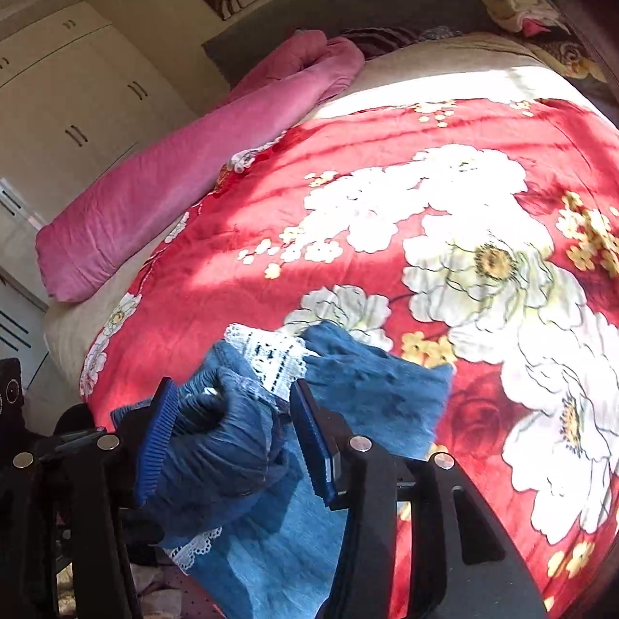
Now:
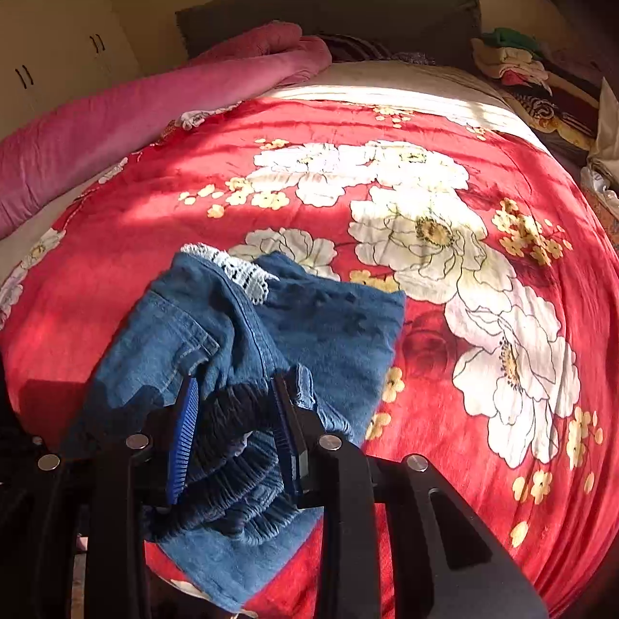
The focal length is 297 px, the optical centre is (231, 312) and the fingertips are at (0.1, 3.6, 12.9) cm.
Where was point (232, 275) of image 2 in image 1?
[268, 356]
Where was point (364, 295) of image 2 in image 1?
[403, 373]
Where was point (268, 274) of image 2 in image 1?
[306, 351]
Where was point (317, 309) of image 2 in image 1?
[356, 389]
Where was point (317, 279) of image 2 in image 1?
[364, 351]
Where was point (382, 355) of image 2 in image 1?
[420, 440]
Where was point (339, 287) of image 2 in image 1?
[378, 365]
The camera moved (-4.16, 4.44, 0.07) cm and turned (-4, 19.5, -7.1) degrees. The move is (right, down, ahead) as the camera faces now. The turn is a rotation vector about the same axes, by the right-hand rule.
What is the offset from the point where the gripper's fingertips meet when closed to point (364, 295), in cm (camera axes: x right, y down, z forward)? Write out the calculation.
Same point in image 1: (403, 373)
Lens distortion: too large to triangulate
Estimated depth ~ 16.6 cm
Right of the camera ~ 8.0 cm
Down from the camera ~ -1.1 cm
From the fingertips = (right, down, depth) - fingertips = (8.0, -1.1, 16.6) - (0.1, 3.6, 12.9) = (7.9, -4.7, 3.7) cm
Would closing now pinch that exact spot? no
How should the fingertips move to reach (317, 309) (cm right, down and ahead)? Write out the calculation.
Same point in image 1: (356, 389)
Lens distortion: too large to triangulate
Estimated depth ~ 17.6 cm
Right of the camera = (x - centre x) * depth / focal length = (317 - 231) * 17.6 / 297 = 5.1 cm
Down from the camera = (y - centre y) * depth / focal length = (309 - 312) * 17.6 / 297 = -0.2 cm
From the fingertips = (right, down, depth) - fingertips = (5.1, -0.2, 17.6) - (0.1, 3.6, 12.9) = (5.0, -3.8, 4.7) cm
Would closing now pinch that exact spot? no
